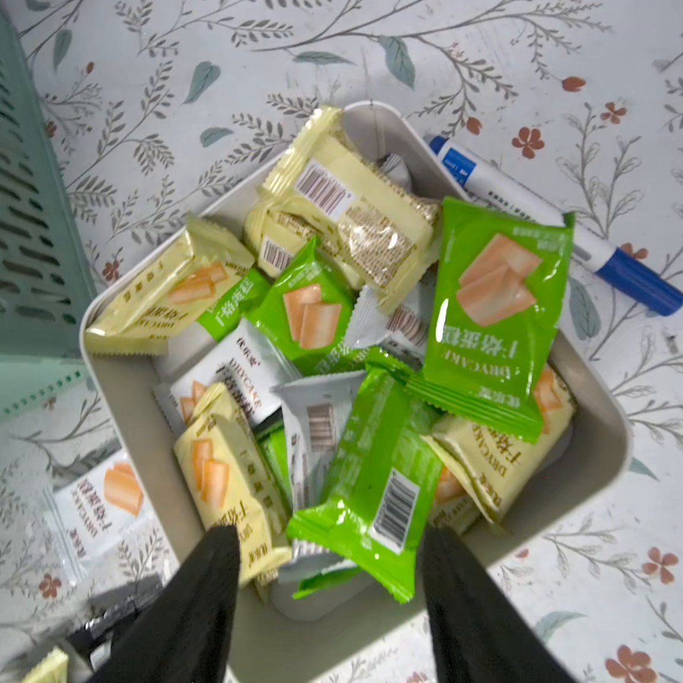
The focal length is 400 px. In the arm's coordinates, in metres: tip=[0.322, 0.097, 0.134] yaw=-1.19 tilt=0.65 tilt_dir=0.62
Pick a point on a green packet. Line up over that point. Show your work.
Green packet: at (368, 489)
Where the gripper would land: (365, 486)
Error right in the image ≈ 0.002 m
Error up in the image ≈ -0.001 m
Image right, in the arm's axes = (cos(yaw), sin(yaw)) = (cos(-1.19), sin(-1.19)) = (0.372, -0.928)
Image up, in the arm's axes = (-sin(yaw), cos(yaw)) = (0.928, 0.372)
Move = error right × image right + error up × image up = 0.002 × (0.372, -0.928) + (-0.001) × (0.928, 0.372) = (0.000, -0.002) m
Goal = tip + move = (0.322, 0.097) + (0.000, -0.002) = (0.322, 0.095) m
Distance to move = √(0.000² + (-0.002)²) = 0.002 m
Lined up to begin with (within 0.02 m)? 0.002 < 0.02, so yes
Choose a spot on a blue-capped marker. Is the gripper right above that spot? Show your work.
Blue-capped marker: at (639, 282)
Where the gripper would land: (365, 486)
Error right in the image ≈ 0.130 m
Error up in the image ≈ 0.084 m
Image right, in the arm's axes = (cos(yaw), sin(yaw)) = (cos(-1.19), sin(-1.19)) = (0.372, -0.928)
Image up, in the arm's axes = (-sin(yaw), cos(yaw)) = (0.928, 0.372)
Move = error right × image right + error up × image up = 0.130 × (0.372, -0.928) + 0.084 × (0.928, 0.372) = (0.126, -0.089) m
Goal = tip + move = (0.322, 0.097) + (0.126, -0.089) = (0.448, 0.008) m
Distance to move = √(0.126² + (-0.089)²) = 0.154 m
Lined up (within 0.02 m)? 0.154 ≥ 0.02, so no
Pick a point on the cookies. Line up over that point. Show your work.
Cookies: at (323, 315)
Where the gripper would land: (365, 486)
Error right in the image ≈ -0.022 m
Error up in the image ≈ 0.069 m
Image right, in the arm's axes = (cos(yaw), sin(yaw)) = (cos(-1.19), sin(-1.19)) = (0.372, -0.928)
Image up, in the arm's axes = (-sin(yaw), cos(yaw)) = (0.928, 0.372)
Move = error right × image right + error up × image up = -0.022 × (0.372, -0.928) + 0.069 × (0.928, 0.372) = (0.056, 0.046) m
Goal = tip + move = (0.322, 0.097) + (0.056, 0.046) = (0.378, 0.143) m
Distance to move = √(0.056² + 0.046²) = 0.072 m
Lined up to begin with (within 0.02 m)? 0.072 ≥ 0.02, so no
